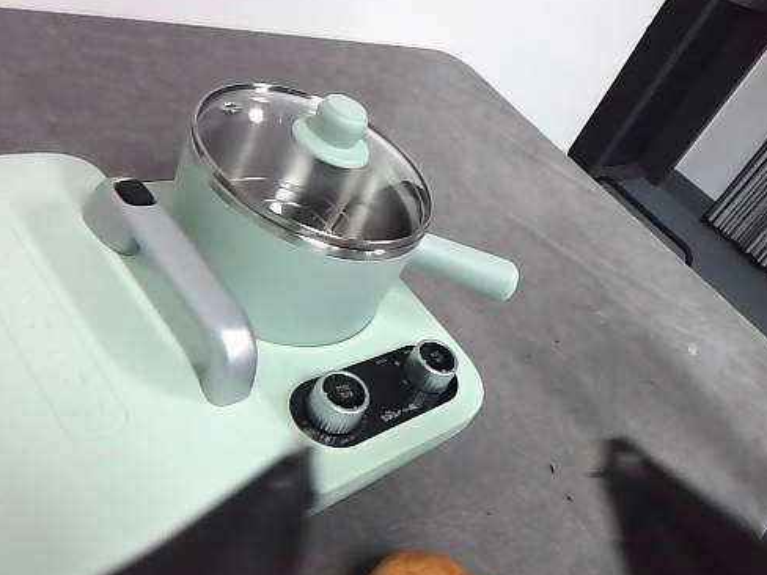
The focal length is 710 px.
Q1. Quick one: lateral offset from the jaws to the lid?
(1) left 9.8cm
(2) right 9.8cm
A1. 1

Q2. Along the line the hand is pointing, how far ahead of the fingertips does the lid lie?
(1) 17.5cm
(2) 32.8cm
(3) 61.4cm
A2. 2

